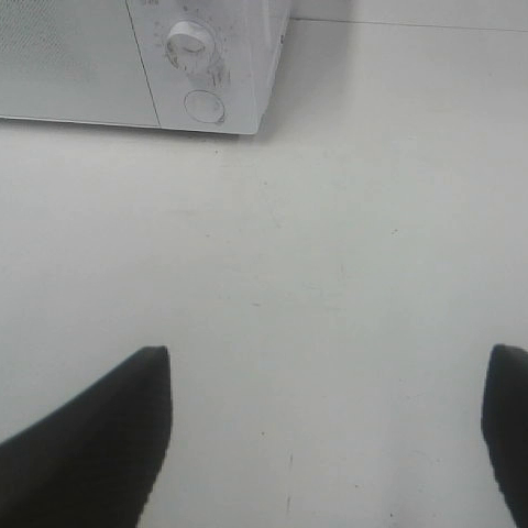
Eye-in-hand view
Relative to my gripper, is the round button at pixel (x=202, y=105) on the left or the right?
left
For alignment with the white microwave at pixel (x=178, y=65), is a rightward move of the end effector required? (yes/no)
no
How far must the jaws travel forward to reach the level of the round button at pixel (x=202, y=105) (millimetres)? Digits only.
407
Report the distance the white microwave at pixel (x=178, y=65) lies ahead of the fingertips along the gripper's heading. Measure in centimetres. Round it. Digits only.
37
